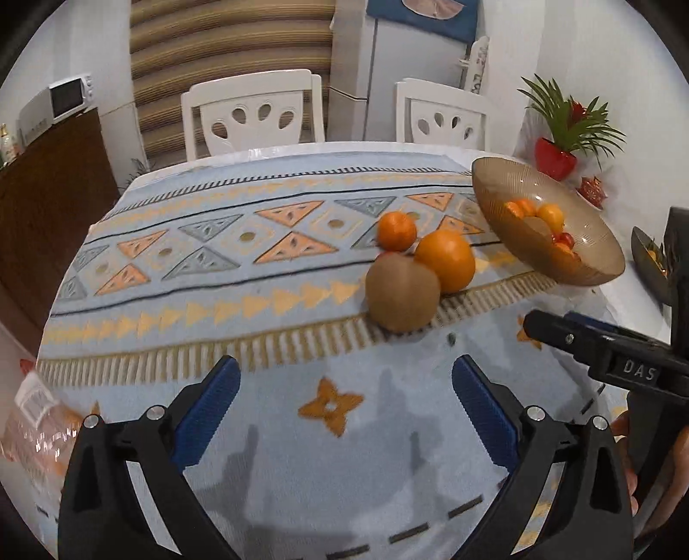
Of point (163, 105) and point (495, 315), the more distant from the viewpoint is point (163, 105).
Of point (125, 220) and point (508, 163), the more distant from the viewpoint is point (508, 163).
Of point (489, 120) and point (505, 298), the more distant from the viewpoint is point (489, 120).
